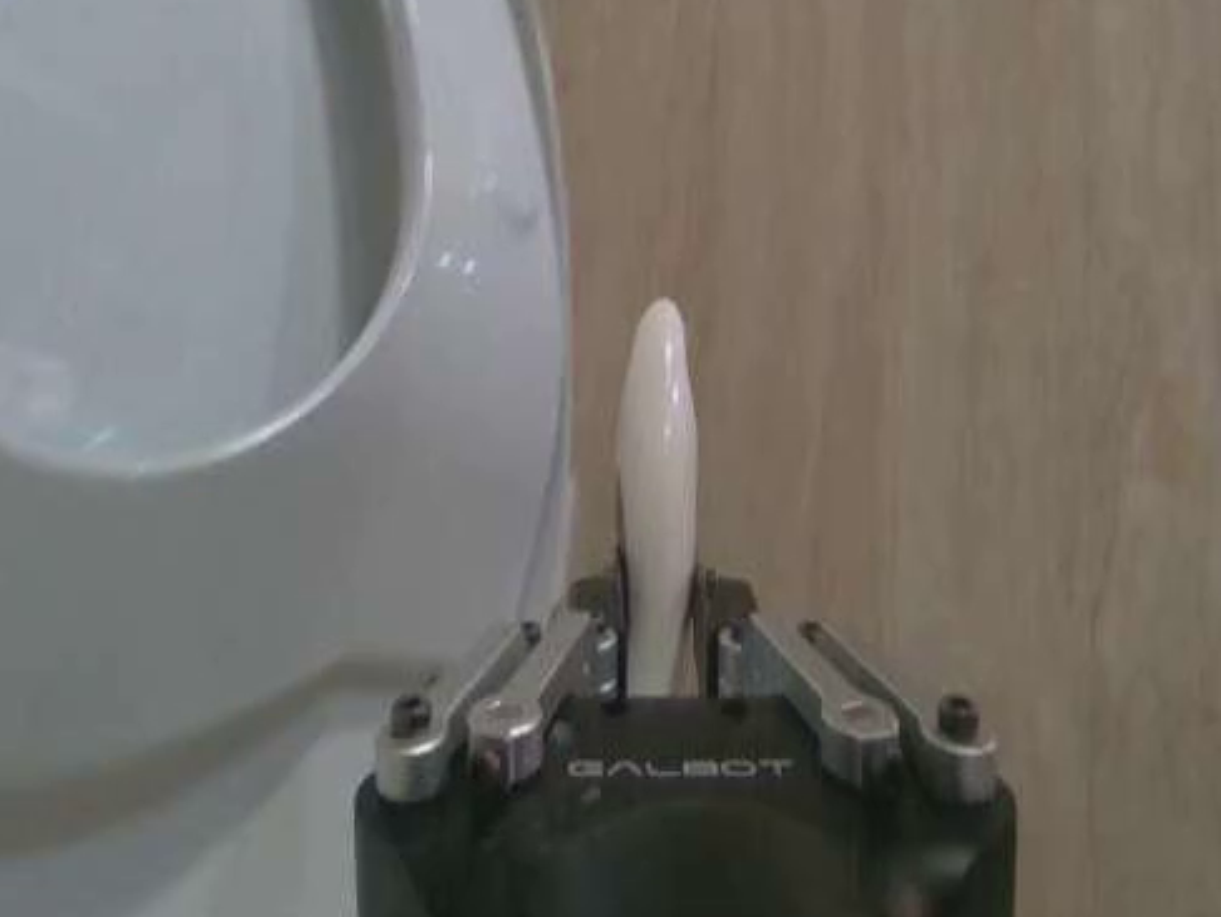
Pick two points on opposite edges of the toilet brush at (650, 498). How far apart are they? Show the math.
Real size ≈ 2.0 cm
Endpoints: (619, 498), (697, 498)
Size in pixels = 697 - 619 = 78 px
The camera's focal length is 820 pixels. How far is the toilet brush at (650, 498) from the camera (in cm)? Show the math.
Distance = focal length × real size / size in pixels = 820 × 2.0 / 78 = 21.0 cm
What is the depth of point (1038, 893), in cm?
46.2
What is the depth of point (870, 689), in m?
0.154
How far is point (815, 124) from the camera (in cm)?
65.8
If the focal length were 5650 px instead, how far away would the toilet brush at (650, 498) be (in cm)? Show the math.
Distance = focal length × real size / size in pixels = 5650 × 2.0 / 78 = 144.9 cm
